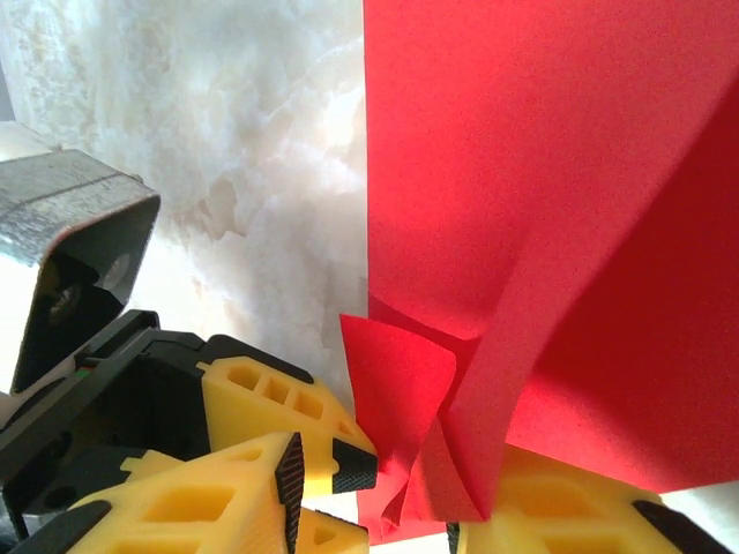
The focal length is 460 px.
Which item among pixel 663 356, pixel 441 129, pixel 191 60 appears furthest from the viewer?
pixel 191 60

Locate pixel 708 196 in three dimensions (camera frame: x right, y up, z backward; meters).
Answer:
(0.054, 0.014, -0.071)

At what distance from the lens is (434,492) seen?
0.08m

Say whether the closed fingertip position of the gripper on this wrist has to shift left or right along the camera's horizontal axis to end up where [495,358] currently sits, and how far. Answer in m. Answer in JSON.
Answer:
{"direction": "right", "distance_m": 0.028}

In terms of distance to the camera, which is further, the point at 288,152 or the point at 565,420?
the point at 288,152

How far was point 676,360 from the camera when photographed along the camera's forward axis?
8.0 centimetres

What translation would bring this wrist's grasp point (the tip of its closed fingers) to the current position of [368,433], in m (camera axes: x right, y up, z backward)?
(-0.001, -0.015, -0.058)

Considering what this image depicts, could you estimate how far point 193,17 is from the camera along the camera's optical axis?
18.8cm

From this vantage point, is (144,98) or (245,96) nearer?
(245,96)

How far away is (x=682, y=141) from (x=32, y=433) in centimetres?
15.1

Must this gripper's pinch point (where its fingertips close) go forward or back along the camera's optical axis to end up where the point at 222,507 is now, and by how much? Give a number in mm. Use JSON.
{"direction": "back", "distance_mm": 22}

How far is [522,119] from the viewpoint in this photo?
0.304ft

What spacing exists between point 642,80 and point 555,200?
2.4cm

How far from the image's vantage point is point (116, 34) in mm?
255

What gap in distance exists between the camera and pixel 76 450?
11.6cm

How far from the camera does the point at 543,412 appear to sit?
0.321 feet

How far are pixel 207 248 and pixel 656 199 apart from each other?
7.87 inches

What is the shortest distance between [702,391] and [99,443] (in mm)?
144

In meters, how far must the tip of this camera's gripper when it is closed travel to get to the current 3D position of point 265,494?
0.03

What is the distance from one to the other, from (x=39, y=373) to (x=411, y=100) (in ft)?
0.37

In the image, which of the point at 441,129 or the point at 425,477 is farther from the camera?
the point at 441,129

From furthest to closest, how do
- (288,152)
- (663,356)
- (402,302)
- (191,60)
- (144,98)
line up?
1. (144,98)
2. (191,60)
3. (288,152)
4. (402,302)
5. (663,356)

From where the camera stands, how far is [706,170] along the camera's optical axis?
0.07 meters

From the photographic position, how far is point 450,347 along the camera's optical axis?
0.12 meters

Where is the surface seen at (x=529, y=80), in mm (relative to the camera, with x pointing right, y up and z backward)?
(32, 40, -90)

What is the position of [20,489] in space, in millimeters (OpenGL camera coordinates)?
(-77, -46, -100)
